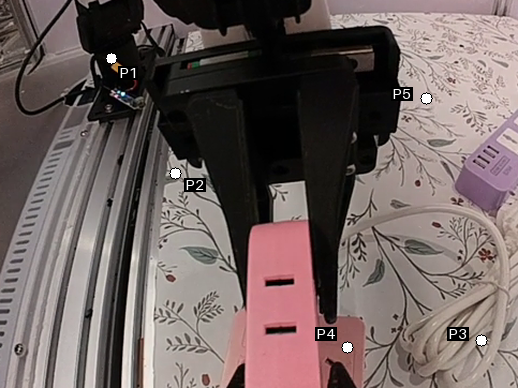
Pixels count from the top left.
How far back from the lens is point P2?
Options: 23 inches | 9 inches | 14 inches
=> 14 inches
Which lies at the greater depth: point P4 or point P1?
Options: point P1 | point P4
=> point P1
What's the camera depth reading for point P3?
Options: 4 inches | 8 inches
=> 8 inches
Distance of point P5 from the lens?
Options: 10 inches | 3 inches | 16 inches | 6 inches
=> 16 inches
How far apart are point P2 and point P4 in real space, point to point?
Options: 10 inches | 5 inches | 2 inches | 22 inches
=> 10 inches
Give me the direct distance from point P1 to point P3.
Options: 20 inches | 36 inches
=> 20 inches
